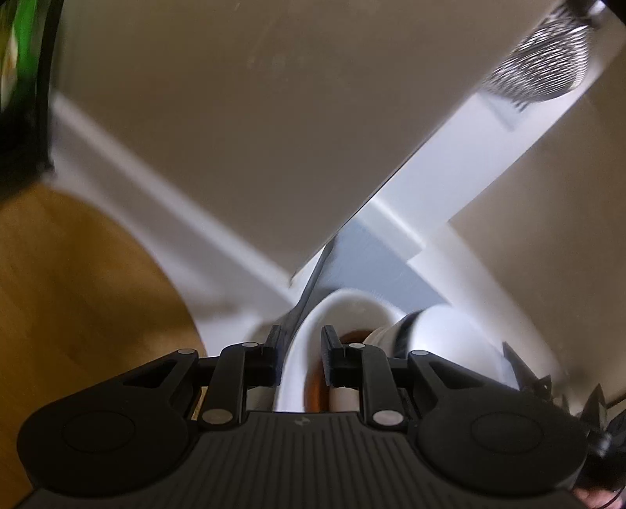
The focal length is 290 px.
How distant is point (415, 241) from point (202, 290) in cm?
32.6

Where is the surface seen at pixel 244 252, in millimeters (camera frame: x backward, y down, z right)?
(-231, -10, -52)

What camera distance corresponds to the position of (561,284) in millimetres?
504

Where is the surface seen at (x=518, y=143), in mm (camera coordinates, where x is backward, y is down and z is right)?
(-288, -158, 275)

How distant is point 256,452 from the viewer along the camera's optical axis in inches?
1.99

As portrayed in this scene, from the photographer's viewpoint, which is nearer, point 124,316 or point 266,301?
point 124,316

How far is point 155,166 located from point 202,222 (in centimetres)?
6.6

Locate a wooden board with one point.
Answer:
(78, 297)

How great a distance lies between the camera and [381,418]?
6.1 cm

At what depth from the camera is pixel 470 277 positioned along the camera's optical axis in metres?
0.568

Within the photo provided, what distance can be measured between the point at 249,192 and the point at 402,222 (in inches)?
10.92

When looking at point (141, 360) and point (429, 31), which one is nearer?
point (429, 31)

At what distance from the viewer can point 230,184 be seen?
8.03 inches

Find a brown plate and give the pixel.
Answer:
(354, 337)

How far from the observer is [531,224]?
467 millimetres

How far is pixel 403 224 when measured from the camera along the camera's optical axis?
0.416 metres

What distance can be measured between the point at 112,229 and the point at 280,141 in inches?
6.01

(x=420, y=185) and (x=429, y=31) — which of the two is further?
(x=420, y=185)

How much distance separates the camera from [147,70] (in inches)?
6.39
